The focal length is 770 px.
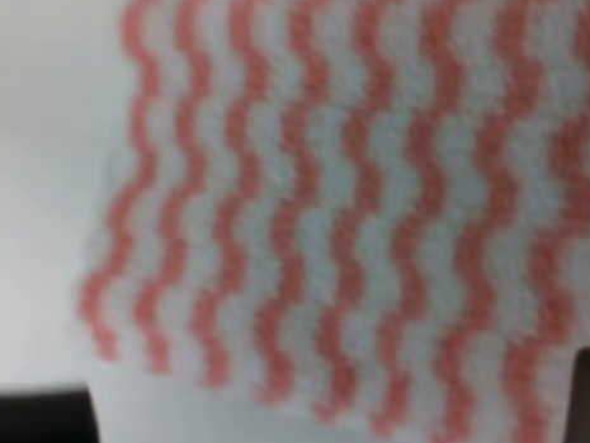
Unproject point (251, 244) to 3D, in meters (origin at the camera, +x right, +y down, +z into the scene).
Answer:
(-0.010, 0.005, 0.182)

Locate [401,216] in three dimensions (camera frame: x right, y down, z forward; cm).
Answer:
(2.3, -0.1, 16.6)

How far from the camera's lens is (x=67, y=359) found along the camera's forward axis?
20.9cm

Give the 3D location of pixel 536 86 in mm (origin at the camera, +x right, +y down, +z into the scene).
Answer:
(48, -27, 152)

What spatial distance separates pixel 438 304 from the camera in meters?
0.16

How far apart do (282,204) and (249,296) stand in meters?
0.02

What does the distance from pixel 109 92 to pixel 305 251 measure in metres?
0.07

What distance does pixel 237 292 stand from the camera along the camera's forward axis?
0.18 meters

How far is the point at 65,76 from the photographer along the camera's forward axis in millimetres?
201

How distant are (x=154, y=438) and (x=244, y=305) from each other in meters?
0.05

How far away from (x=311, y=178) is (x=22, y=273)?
9.0 centimetres

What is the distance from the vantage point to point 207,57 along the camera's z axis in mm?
183

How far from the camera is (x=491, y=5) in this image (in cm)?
15.5

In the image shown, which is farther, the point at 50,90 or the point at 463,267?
the point at 50,90

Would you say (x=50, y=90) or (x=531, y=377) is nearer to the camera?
(x=531, y=377)

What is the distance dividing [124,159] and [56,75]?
29mm

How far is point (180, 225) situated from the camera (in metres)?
0.19

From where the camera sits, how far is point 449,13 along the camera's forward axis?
0.519ft

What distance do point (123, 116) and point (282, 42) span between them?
0.153 ft

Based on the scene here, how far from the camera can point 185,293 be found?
7.49 inches
